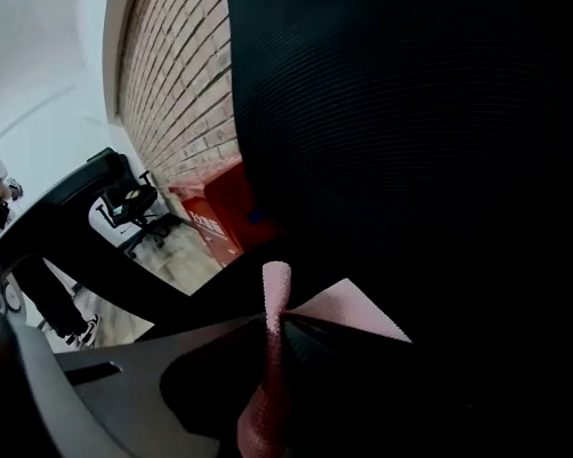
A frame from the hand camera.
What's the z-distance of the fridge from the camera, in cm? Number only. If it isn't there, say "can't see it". can't see it
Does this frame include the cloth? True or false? True.
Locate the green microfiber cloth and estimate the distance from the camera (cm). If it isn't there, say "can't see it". can't see it
